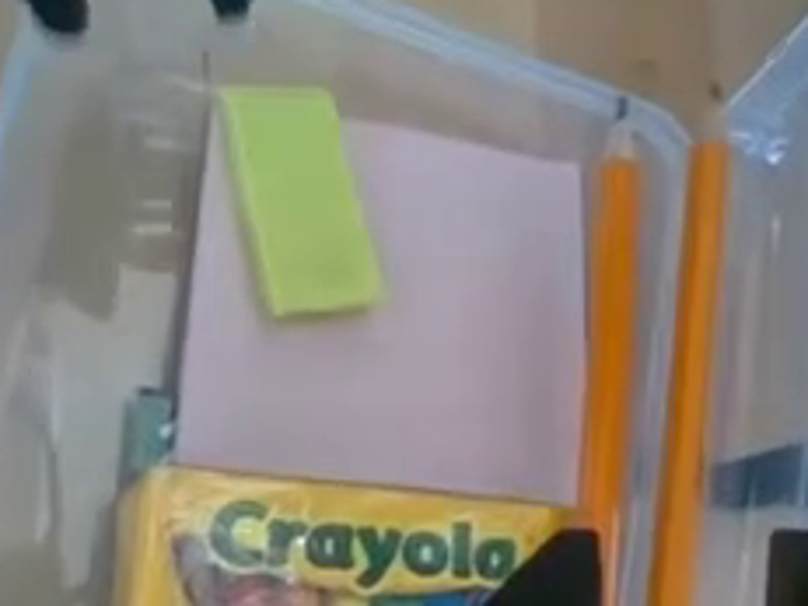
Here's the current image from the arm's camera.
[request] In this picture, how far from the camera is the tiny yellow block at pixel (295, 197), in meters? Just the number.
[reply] 0.22
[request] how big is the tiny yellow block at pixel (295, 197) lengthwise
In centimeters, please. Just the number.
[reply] 5
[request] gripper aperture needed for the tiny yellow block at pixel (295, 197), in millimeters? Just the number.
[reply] 25
